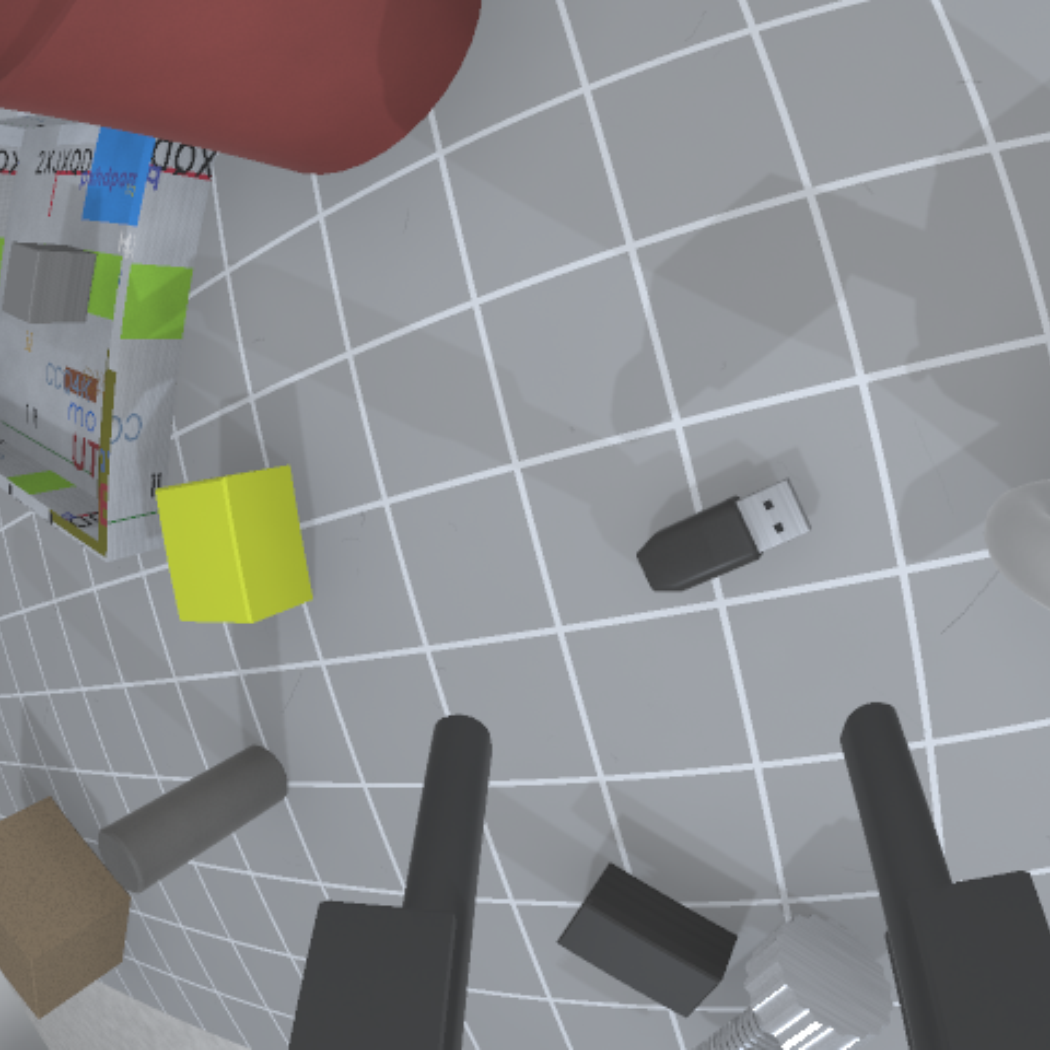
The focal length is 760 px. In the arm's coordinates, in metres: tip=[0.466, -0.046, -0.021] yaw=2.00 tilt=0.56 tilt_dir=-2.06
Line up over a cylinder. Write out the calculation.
Cylinder: at (191, 819)
Spot straight below the gripper: (727, 645)
Offset right in the picture ≈ -0.150 m
Offset up in the picture ≈ -0.062 m
Picture right, in the arm's axes = (cos(yaw), sin(yaw)) = (cos(2.00), sin(2.00)) = (-0.416, 0.909)
Picture up, in the arm's axes = (-sin(yaw), cos(yaw)) = (-0.909, -0.416)
Move = offset right × picture right + offset up × picture up = -0.150 × (-0.416, 0.909) + (-0.062) × (-0.909, -0.416) = (0.119, -0.111) m
Target = tip + move = (0.466, -0.046) + (0.119, -0.111) = (0.585, -0.157) m
Length of the move = √(0.119² + (-0.111)²) = 0.163 m
Lined up before the move (within 0.02 m)? 0.163 ≥ 0.02, so no
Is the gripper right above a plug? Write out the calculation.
Plug: at (722, 539)
Spot straight below the gripper: (727, 645)
Offset right in the picture ≈ 0.000 m
Offset up in the picture ≈ 0.027 m
Picture right, in the arm's axes = (cos(yaw), sin(yaw)) = (cos(2.00), sin(2.00)) = (-0.416, 0.909)
Picture up, in the arm's axes = (-sin(yaw), cos(yaw)) = (-0.909, -0.416)
Move = offset right × picture right + offset up × picture up = 0.000 × (-0.416, 0.909) + 0.027 × (-0.909, -0.416) = (-0.025, -0.011) m
Target = tip + move = (0.466, -0.046) + (-0.025, -0.011) = (0.441, -0.057) m
Length of the move = √((-0.025)² + (-0.011)²) = 0.027 m
Lined up (within 0.02 m)? 0.027 ≥ 0.02, so no
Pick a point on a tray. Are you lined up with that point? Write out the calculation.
Tray: at (57, 372)
Spot straight below the gripper: (727, 645)
Offset right in the picture ≈ -0.264 m
Offset up in the picture ≈ 0.079 m
Picture right, in the arm's axes = (cos(yaw), sin(yaw)) = (cos(2.00), sin(2.00)) = (-0.416, 0.909)
Picture up, in the arm's axes = (-sin(yaw), cos(yaw)) = (-0.909, -0.416)
Move = offset right × picture right + offset up × picture up = -0.264 × (-0.416, 0.909) + 0.079 × (-0.909, -0.416) = (0.038, -0.273) m
Target = tip + move = (0.466, -0.046) + (0.038, -0.273) = (0.504, -0.319) m
Length of the move = √(0.038² + (-0.273)²) = 0.276 m
Lined up (within 0.02 m)? 0.276 ≥ 0.02, so no
